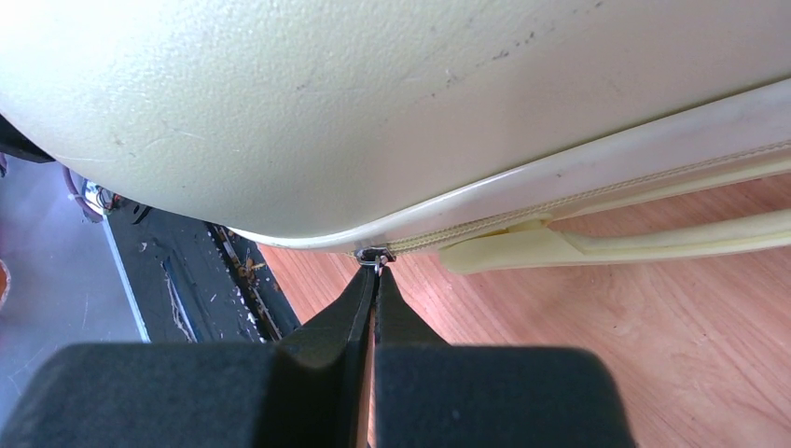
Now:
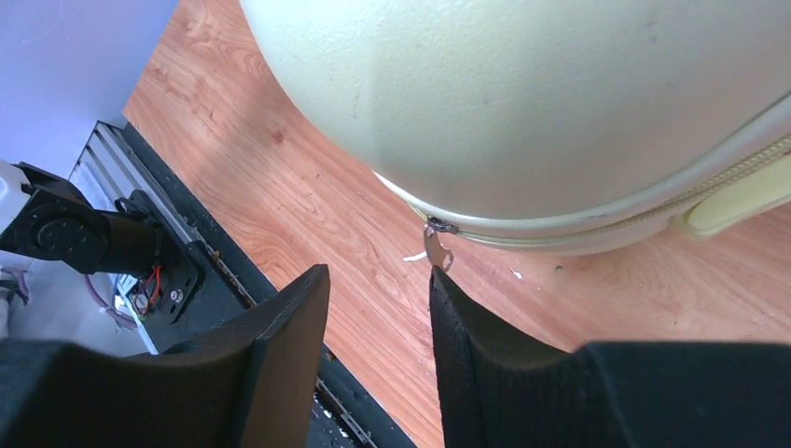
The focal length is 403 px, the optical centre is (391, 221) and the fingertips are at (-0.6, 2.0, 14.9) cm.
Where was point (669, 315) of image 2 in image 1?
[611, 318]
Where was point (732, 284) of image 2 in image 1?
[684, 299]
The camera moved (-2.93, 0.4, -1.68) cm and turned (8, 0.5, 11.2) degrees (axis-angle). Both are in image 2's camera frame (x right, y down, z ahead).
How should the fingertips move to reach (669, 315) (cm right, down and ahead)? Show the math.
Same point in image 1: (611, 318)
Lens distortion: small
Corrected for the turn = (611, 318) rotated by (-8, -0.5, -11.2) degrees = (635, 332)
Shift in x = 635 - 669 = -34 px
Pixels from centre = 635 - 391 = 244 px
Depth = (focal length × move right - pixels from centre × move ahead) / shift = (403 × (-2.93) - 244 × (-1.68)) / (-34) = (-1180.79 - (-409.92)) / (-34) = -770.87 / (-34) = 22.7 cm
Right of the camera ≈ 15.9 cm
Down from the camera ≈ 5.4 cm
From the fingertips = (right, down, depth) - fingertips = (15.9, 5.4, 22.7) - (-0.6, 2.0, 14.9) = (16.5, 3.4, 7.8) cm
Would the fingertips close on that exact spot? no
